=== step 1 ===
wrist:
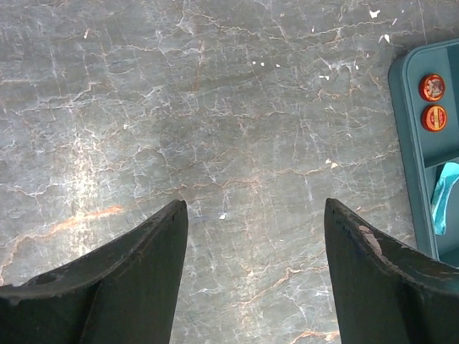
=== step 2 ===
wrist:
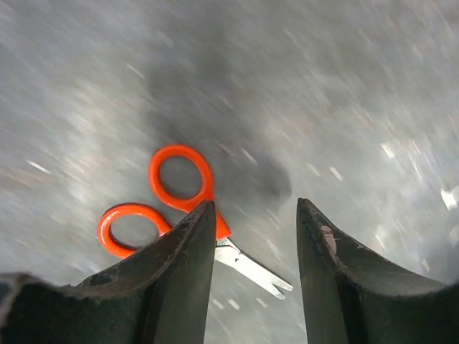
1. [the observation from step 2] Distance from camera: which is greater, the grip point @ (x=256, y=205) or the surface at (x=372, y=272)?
The grip point @ (x=256, y=205)
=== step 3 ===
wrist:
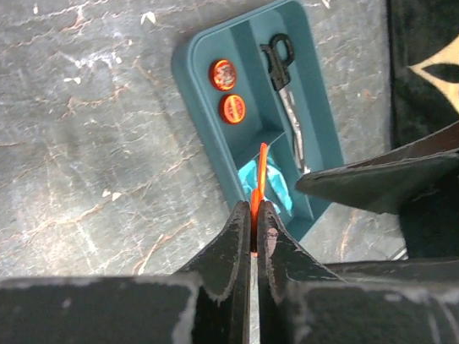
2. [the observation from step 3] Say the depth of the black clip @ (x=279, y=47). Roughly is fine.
About 36cm
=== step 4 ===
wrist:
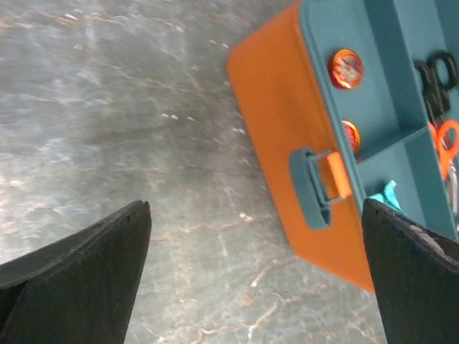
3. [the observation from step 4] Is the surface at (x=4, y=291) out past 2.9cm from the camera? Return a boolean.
True
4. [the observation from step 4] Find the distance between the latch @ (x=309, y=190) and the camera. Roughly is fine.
About 20cm
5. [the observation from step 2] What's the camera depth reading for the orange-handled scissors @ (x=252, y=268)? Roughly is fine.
About 17cm
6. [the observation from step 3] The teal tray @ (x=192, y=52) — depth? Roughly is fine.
About 26cm
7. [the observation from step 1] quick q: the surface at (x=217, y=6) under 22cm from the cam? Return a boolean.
False
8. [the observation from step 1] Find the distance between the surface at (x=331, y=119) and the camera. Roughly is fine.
About 32cm
